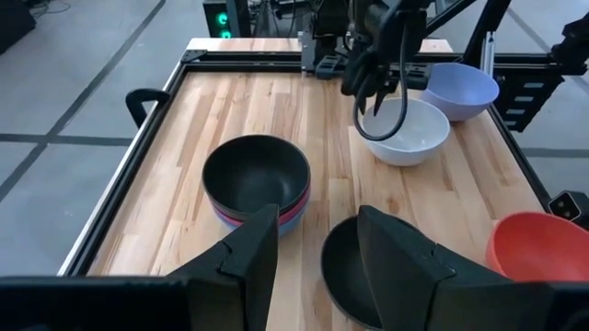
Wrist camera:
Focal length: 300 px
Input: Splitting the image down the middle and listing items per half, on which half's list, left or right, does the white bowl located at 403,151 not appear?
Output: left
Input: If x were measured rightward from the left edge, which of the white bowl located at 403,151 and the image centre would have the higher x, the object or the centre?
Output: the object
